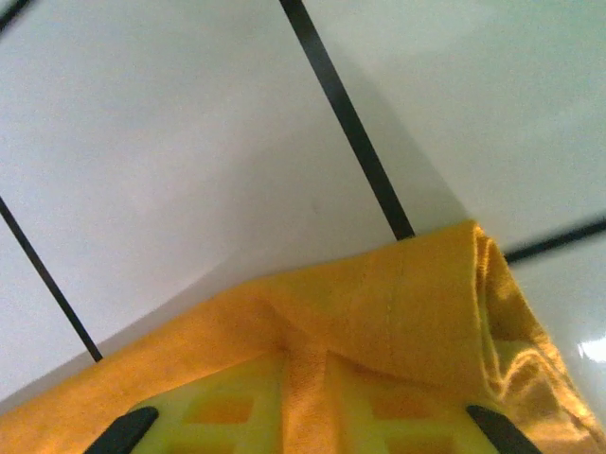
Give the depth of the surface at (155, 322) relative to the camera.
about 0.105 m
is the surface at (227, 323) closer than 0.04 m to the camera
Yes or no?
no
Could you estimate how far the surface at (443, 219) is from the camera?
about 0.077 m
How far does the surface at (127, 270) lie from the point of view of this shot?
about 0.102 m
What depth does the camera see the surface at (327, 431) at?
about 0.093 m
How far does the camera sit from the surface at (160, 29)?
about 0.081 m
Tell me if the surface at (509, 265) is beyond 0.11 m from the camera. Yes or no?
no
